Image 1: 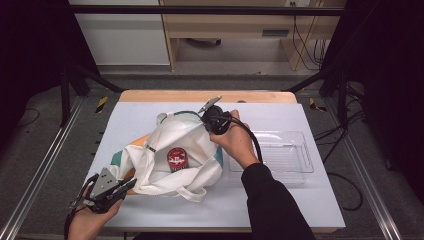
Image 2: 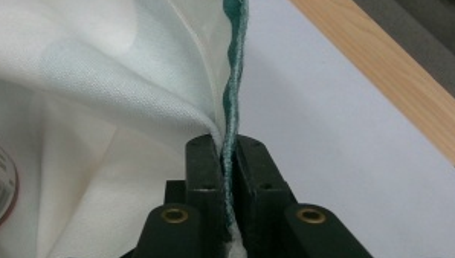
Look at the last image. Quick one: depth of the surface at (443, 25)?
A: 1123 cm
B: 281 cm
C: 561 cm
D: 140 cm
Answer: D: 140 cm
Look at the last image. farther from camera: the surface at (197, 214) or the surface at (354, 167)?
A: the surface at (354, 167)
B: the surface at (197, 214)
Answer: A: the surface at (354, 167)
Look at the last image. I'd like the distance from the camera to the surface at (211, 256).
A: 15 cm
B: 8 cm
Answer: B: 8 cm
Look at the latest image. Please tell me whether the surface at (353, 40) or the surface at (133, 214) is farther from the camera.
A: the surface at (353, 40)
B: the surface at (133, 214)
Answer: A: the surface at (353, 40)
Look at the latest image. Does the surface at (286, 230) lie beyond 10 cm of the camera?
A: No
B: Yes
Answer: A: No
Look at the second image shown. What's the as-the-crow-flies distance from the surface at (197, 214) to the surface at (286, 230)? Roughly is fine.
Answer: 2 cm.
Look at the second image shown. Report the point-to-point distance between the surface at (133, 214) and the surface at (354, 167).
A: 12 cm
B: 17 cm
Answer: B: 17 cm
